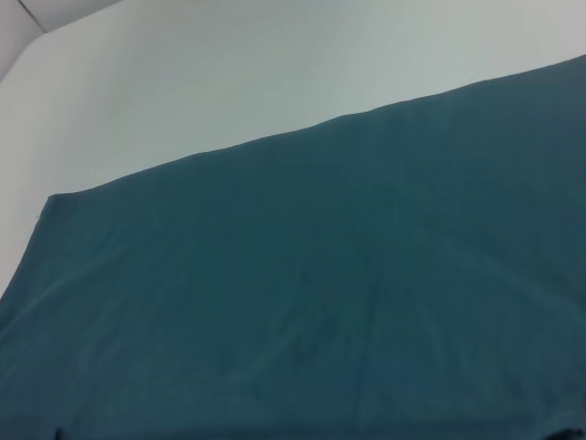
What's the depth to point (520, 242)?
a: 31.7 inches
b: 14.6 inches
b

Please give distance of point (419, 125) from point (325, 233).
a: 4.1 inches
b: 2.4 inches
a

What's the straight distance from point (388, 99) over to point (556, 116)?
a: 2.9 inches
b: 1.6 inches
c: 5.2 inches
c

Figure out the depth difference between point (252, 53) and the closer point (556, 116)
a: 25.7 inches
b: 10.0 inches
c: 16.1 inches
b

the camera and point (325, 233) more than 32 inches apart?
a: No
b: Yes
a

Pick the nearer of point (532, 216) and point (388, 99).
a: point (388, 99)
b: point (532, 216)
b

